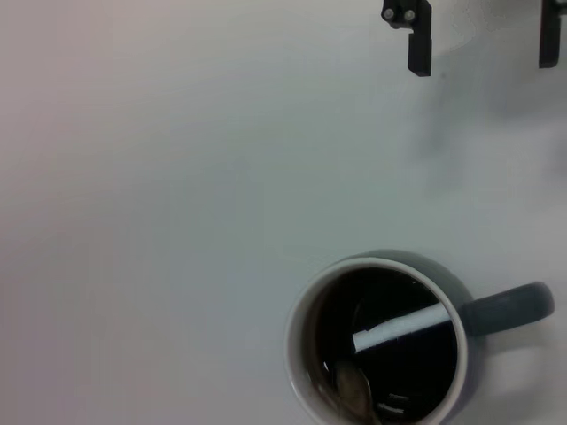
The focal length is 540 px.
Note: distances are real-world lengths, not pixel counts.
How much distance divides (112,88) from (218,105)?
94 mm

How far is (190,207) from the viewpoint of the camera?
1.233ft

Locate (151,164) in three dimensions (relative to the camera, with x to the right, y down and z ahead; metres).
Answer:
(-0.092, -0.037, 0.392)

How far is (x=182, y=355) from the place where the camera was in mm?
363

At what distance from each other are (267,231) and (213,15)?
0.164 m

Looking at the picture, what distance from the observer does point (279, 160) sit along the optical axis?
356 mm

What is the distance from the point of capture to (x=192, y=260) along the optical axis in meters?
0.370

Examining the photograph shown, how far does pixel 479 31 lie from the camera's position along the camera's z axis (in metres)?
0.321

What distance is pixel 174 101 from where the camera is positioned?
15.44 inches

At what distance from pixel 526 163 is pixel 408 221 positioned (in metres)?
0.071

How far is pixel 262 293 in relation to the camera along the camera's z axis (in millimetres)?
348

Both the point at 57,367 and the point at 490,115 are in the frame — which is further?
the point at 57,367

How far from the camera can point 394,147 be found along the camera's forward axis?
32.9cm

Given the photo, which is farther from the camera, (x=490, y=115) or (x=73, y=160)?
(x=73, y=160)

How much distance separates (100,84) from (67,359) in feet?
0.682

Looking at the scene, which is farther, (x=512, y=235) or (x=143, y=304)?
(x=143, y=304)

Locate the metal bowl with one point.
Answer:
[353,386]

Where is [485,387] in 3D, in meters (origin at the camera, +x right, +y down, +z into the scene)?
(0.112, 0.093, 0.294)
